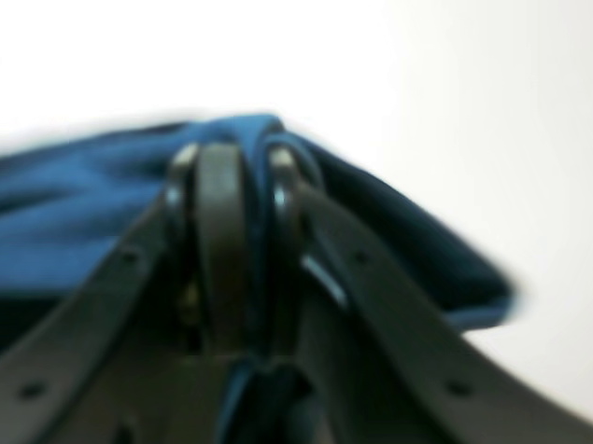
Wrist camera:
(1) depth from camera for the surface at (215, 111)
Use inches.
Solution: 11.9 inches
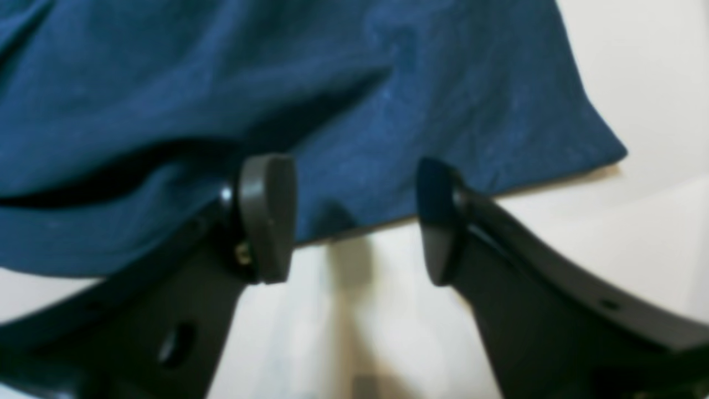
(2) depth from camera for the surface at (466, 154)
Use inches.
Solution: 5.8 inches
